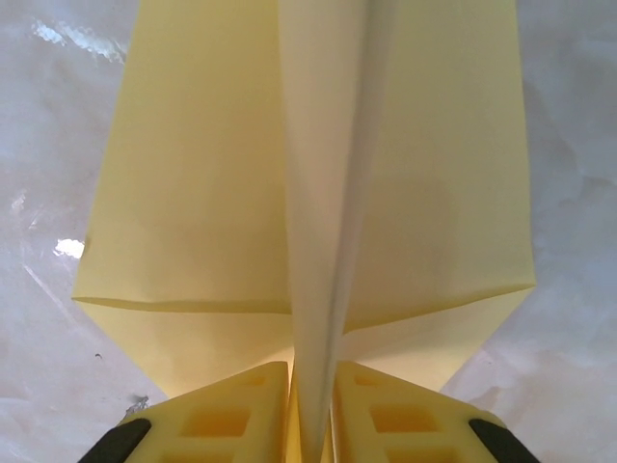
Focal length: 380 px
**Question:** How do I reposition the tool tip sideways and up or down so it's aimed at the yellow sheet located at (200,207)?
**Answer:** left by 2.7 cm, up by 3.8 cm

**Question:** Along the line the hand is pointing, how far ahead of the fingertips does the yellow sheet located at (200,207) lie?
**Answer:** 1.7 cm

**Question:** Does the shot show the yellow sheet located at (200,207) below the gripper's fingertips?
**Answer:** no

